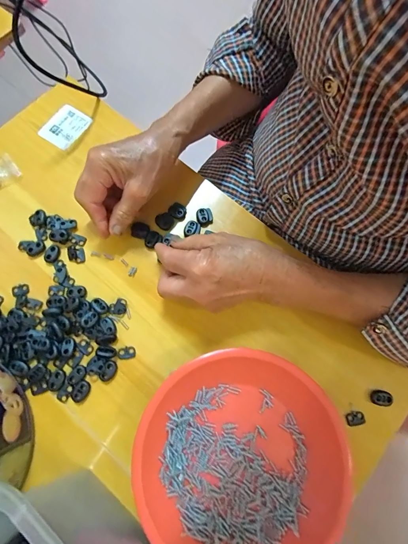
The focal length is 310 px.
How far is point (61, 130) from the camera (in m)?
0.412
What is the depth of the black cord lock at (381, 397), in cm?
31.2
